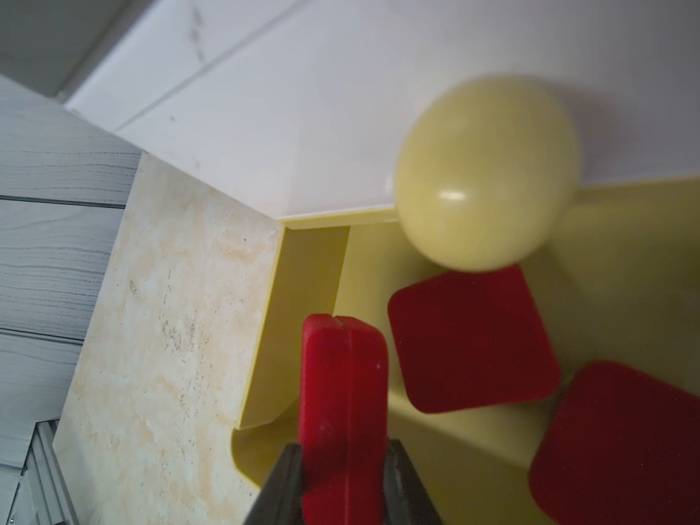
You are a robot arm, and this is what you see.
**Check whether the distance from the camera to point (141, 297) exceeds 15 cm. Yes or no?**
yes

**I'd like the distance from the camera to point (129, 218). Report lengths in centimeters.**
Approximately 44.4 cm.

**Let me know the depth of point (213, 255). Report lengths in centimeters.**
About 29.2 cm.

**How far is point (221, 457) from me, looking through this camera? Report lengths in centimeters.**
22.4 cm.

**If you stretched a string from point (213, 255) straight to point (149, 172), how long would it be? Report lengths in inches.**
roughly 9.7 in

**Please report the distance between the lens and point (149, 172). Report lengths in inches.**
Maybe 17.1 in.

